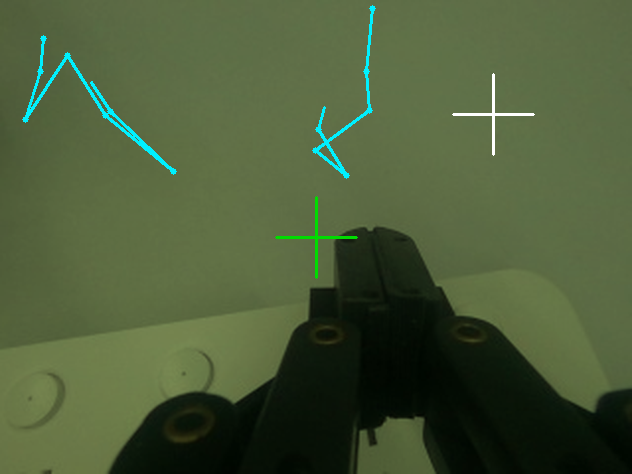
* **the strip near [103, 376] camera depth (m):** 0.124
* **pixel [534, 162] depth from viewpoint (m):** 0.194
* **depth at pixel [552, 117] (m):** 0.207
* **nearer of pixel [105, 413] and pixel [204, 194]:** pixel [105, 413]
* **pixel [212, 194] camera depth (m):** 0.193
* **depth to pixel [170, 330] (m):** 0.130
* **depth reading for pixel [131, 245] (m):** 0.181
